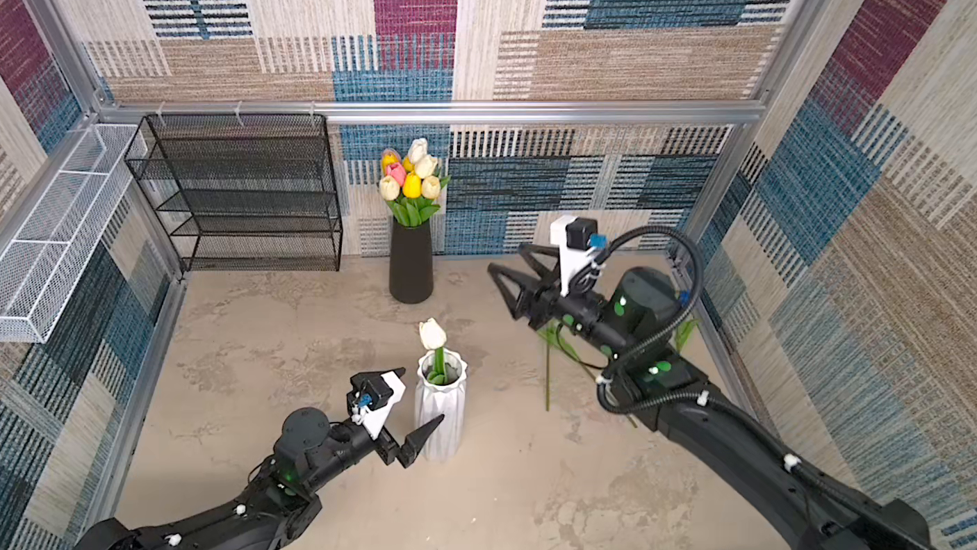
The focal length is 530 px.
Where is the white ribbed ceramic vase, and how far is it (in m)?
(446, 401), 0.770 m
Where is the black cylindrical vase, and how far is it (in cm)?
(411, 250), 108.0 cm
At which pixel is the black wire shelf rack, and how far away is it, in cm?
(281, 209), 117.2 cm
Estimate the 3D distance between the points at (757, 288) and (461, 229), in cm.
61.2
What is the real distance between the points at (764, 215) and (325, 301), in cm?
89.1
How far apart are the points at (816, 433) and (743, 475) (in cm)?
53.0
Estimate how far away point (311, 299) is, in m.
1.172
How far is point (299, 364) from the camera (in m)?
1.054
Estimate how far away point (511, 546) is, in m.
0.836
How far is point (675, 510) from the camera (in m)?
0.871
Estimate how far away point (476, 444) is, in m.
0.948
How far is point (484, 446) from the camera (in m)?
0.945
